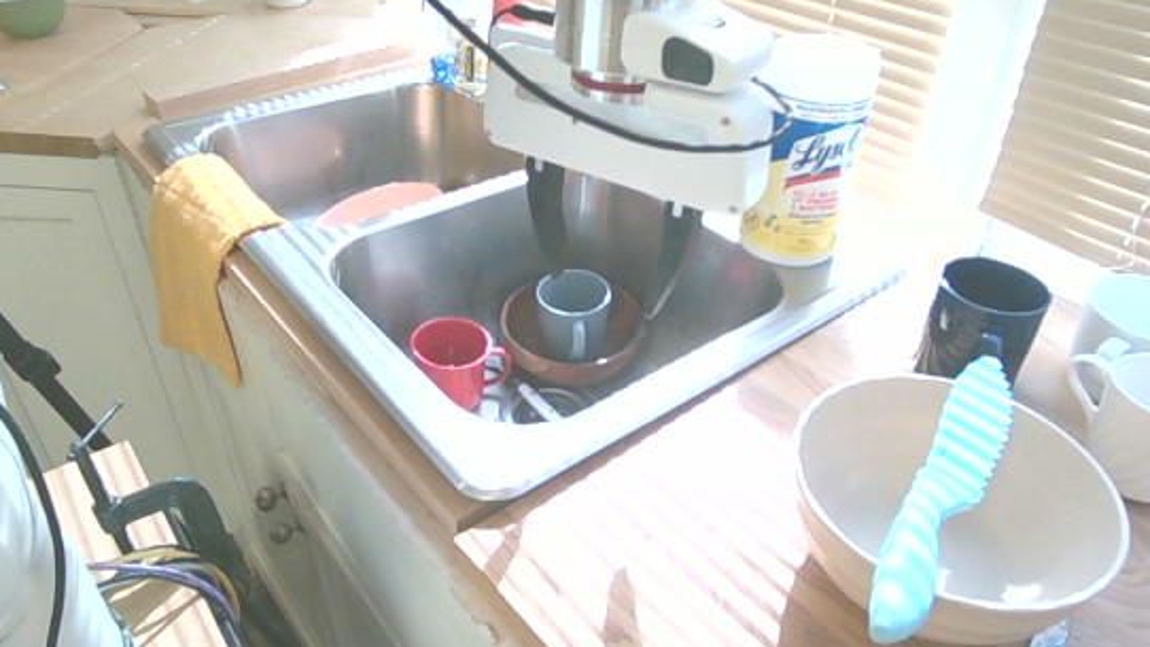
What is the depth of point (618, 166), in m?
0.53
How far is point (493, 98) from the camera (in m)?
0.56
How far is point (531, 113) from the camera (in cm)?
54.9
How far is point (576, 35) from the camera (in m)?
0.47
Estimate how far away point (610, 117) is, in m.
0.52
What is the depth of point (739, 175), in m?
0.48
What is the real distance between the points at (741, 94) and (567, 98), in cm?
11.8
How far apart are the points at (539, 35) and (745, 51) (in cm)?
14.6
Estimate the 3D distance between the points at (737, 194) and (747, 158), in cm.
2.5
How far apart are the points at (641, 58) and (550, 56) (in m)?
0.08
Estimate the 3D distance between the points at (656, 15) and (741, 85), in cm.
6.2
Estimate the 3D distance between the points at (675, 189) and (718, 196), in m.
0.03
